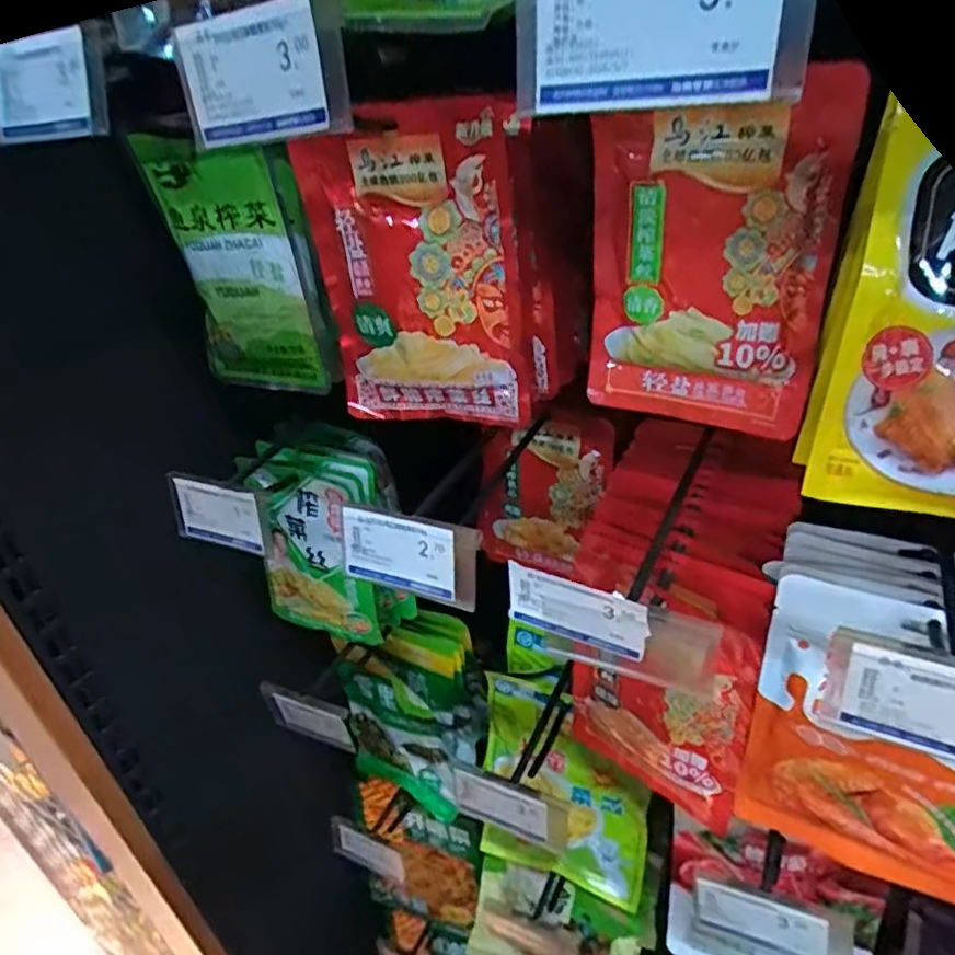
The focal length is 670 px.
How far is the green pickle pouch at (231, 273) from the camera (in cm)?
40.2
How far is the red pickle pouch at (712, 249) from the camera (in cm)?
32.5
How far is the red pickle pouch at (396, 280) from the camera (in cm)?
35.0
